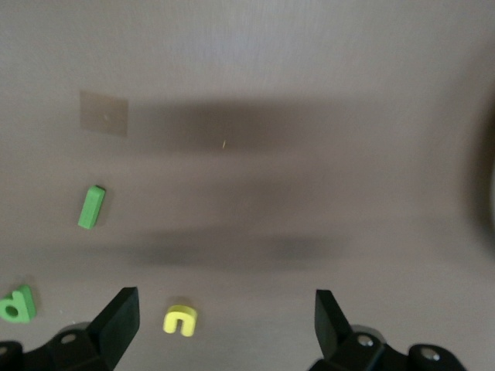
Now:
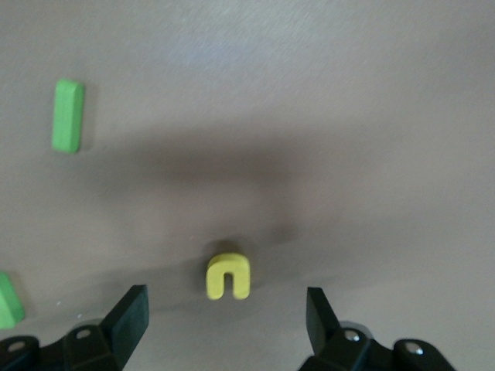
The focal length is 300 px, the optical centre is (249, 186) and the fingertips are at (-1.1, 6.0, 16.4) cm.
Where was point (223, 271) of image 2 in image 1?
[176, 317]
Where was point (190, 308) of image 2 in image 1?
[151, 335]
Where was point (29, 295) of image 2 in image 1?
[41, 298]
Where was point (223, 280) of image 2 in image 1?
[176, 323]
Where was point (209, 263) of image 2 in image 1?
[168, 310]
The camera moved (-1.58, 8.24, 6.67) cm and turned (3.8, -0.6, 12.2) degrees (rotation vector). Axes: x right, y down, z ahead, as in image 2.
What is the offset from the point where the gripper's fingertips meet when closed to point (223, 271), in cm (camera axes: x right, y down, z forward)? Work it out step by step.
Same point in image 1: (176, 317)
Lens distortion: small
With the camera's turn undone = (176, 317) rotated by (-3.8, 0.6, -12.2) degrees = (209, 354)
Parallax in y = 354 − 271 = 83 px
Pixels from centre = 354 − 186 = 168 px
Depth = (focal length × move down − pixels from centre × move ahead) ÷ parallax = (300 × 8.24 − 168 × 6.67) ÷ 83 = (2472 − 1120.56) ÷ 83 = 1351.44 ÷ 83 = 16.3 cm
Right of the camera = (x − centre x) × depth ÷ focal length = (223 − 249) × 16.3 ÷ 300 = -1.4 cm
Down from the camera = (y − centre y) × depth ÷ focal length = (271 − 186) × 16.3 ÷ 300 = 4.6 cm
Offset = (right, down, depth) − fingertips = (-1.4, 4.6, 16.3) − (-1.1, 6.0, 16.4) = (-0.3, -1.4, -0.1) cm
Would closing now pinch that exact spot? maybe
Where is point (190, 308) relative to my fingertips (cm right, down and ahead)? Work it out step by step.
Same point in image 1: (151, 335)
Lens distortion: small
With the camera's turn undone = (151, 335) rotated by (-3.8, 0.6, -12.2) degrees = (188, 378)
Parallax in y = 378 − 308 = 70 px
Pixels from centre = 378 − 186 = 192 px
Depth = (focal length × move down − pixels from centre × move ahead) ÷ parallax = (300 × 8.24 − 192 × 6.67) ÷ 70 = (2472 − 1280.64) ÷ 70 = 1191.36 ÷ 70 = 17.0 cm
Right of the camera = (x − centre x) × depth ÷ focal length = (190 − 249) × 17.0 ÷ 300 = -3.3 cm
Down from the camera = (y − centre y) × depth ÷ focal length = (308 − 186) × 17.0 ÷ 300 = 6.9 cm
Offset = (right, down, depth) − fingertips = (-3.3, 6.9, 17.0) − (-1.1, 6.0, 16.4) = (-2.2, 0.9, 0.6) cm
Would closing now pinch that exact spot? maybe
